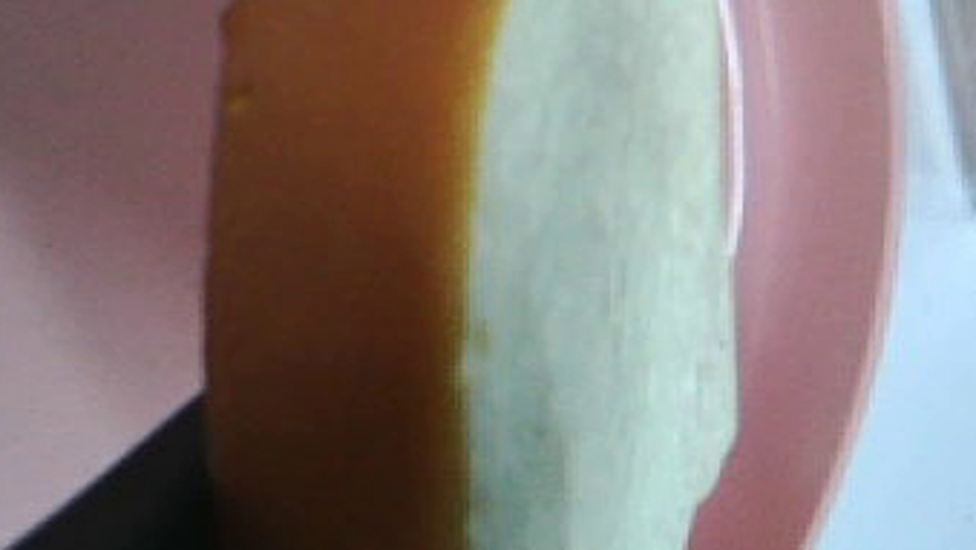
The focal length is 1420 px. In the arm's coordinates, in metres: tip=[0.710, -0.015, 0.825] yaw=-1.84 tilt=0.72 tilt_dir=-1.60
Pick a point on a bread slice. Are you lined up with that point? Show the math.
Bread slice: pixel (473, 269)
Where the gripper would land if it went straight down: (195, 221)
Error right in the picture ≈ -0.028 m (as if seen from straight overhead; perspective puts the point's pixel right of the landing spot)
Error up in the picture ≈ 0.027 m (as if seen from straight overhead; perspective puts the point's pixel below the landing spot)
Picture right, in the arm's axes = (cos(yaw), sin(yaw)) = (cos(-1.84), sin(-1.84)) = (-0.266, -0.964)
Picture up, in the arm's axes = (-sin(yaw), cos(yaw)) = (0.964, -0.266)
Move = error right × picture right + error up × picture up = -0.028 × (-0.266, -0.964) + 0.027 × (0.964, -0.266) = (0.033, 0.020) m
Target = tip + move = (0.710, -0.015) + (0.033, 0.020) = (0.743, 0.005) m
Distance to move = √(0.033² + 0.020²) = 0.039 m
Lined up (within 0.02 m)? 0.039 ≥ 0.02, so no
